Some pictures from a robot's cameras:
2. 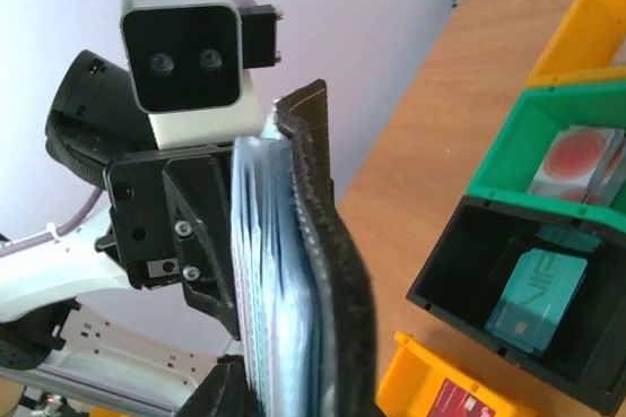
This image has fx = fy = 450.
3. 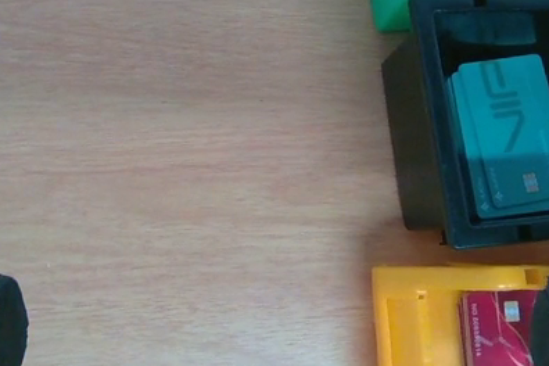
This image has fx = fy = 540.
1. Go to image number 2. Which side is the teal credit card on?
right
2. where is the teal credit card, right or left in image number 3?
right
